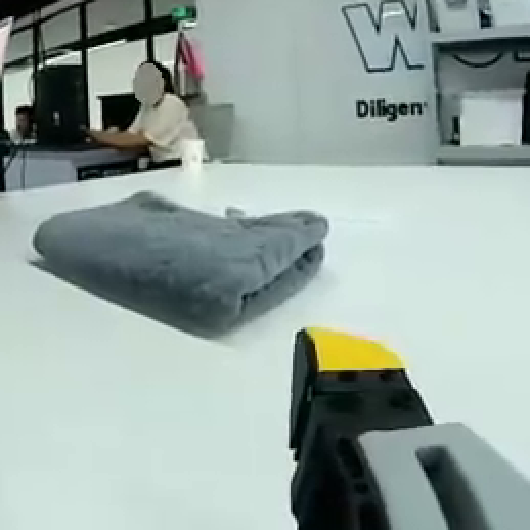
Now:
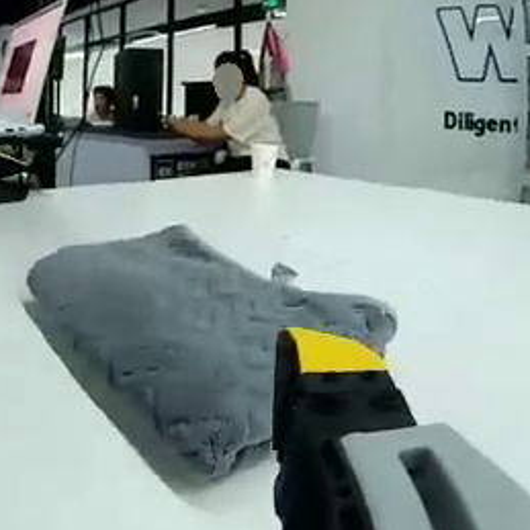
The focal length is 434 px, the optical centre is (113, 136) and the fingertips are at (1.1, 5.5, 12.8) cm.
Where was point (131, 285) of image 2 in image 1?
[125, 227]
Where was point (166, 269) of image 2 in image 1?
[145, 218]
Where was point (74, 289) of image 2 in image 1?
[78, 239]
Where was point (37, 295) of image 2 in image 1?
[44, 252]
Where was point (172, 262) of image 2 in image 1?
[148, 215]
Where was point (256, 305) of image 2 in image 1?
[224, 229]
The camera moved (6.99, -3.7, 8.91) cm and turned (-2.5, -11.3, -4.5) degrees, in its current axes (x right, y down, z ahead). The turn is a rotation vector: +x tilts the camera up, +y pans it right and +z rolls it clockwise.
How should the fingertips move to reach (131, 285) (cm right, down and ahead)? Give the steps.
Same point in image 1: (125, 227)
Lens distortion: small
Corrected for the turn = (125, 227) rotated by (2.5, 11.3, 4.5) degrees = (205, 213)
Shift in x = 205 - 131 = 74 px
Pixels from centre = 205 - 113 = 92 px
Depth = (focal length · move right - pixels from centre · move ahead) / shift = (434 · 6.99 - 92 · 8.91) / 74 = (3033.66 - 819.72) / 74 = 2213.94 / 74 = 29.9 cm
Right of the camera ≈ 1.3 cm
Down from the camera ≈ 10.7 cm
From the fingertips = (right, down, depth) - fingertips = (1.3, 10.7, 29.9) - (1.1, 5.5, 12.8) = (0.2, 5.2, 17.1) cm
Would closing now pinch that exact spot? no
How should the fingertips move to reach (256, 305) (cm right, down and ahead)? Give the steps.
Same point in image 1: (224, 229)
Lens distortion: too large to triangulate
Depth ≈ 27.0 cm
Right of the camera ≈ 9.9 cm
Down from the camera ≈ 11.6 cm
From the fingertips = (right, down, depth) - fingertips = (9.9, 11.6, 27.0) - (1.1, 5.5, 12.8) = (8.8, 6.1, 14.2) cm
Would closing now pinch that exact spot? no
